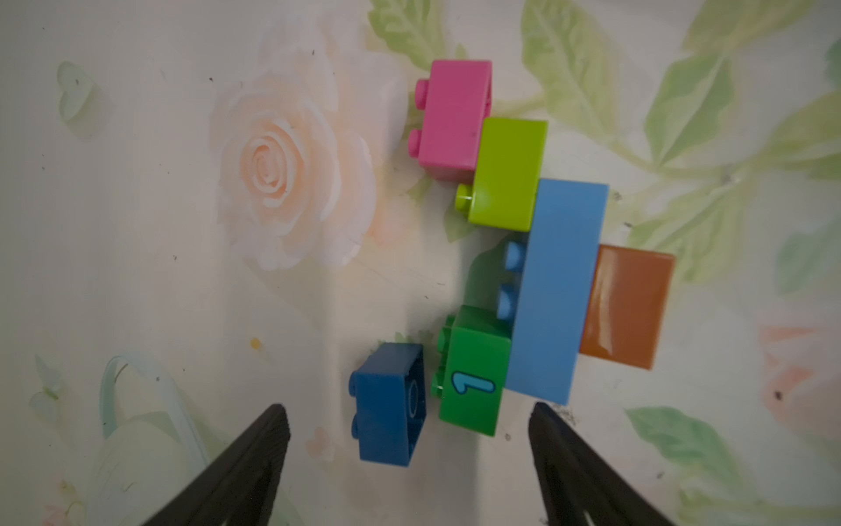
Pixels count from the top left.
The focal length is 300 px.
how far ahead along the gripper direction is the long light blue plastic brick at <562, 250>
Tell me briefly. 1.9 centimetres more.
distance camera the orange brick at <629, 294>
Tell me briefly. I'd say 8.9 centimetres.
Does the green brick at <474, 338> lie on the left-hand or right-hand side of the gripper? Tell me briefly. I'm going with right.
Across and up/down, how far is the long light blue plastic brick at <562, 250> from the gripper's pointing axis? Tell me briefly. It's 4.6 centimetres to the right and 4.8 centimetres up.
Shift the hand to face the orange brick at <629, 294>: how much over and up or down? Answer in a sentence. Move 6.6 centimetres to the right and 3.8 centimetres up to align with the orange brick at <629, 294>.
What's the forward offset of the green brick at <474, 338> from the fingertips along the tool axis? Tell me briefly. Still 1.7 centimetres.
